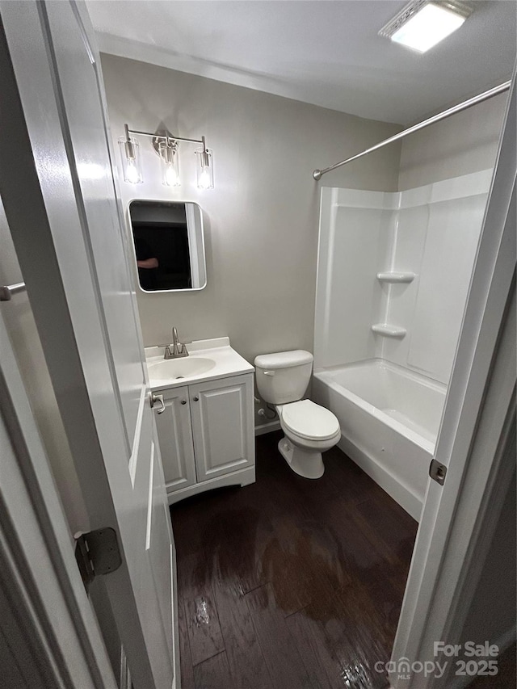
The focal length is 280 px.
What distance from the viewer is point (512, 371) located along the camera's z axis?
0.55m

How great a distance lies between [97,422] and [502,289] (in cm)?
76

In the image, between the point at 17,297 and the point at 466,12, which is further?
the point at 466,12

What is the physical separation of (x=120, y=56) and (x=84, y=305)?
1.77 metres

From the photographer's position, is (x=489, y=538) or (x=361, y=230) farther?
(x=361, y=230)

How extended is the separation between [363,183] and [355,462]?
2.11 m

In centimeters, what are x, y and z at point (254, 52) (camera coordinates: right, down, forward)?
(-2, -149, 141)

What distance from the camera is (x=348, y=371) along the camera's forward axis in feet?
8.05

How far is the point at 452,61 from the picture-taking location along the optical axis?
146 cm

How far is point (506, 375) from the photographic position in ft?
1.84

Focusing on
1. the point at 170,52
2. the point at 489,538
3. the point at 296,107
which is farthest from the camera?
the point at 296,107

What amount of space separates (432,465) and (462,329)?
376 mm

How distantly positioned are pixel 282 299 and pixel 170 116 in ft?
4.21

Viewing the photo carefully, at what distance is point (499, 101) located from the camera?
1651 millimetres

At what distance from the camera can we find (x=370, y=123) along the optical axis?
2043 mm

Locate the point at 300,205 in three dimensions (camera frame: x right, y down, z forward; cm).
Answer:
(30, -100, 199)

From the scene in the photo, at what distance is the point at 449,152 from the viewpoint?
194 cm

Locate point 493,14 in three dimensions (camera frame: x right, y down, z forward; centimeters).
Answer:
(100, -140, 118)

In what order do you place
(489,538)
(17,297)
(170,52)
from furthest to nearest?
(170,52) → (489,538) → (17,297)

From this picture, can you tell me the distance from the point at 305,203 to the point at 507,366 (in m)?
1.80

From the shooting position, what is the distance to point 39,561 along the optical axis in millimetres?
327

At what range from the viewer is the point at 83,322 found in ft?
1.28

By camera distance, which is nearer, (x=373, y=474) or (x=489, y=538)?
(x=489, y=538)
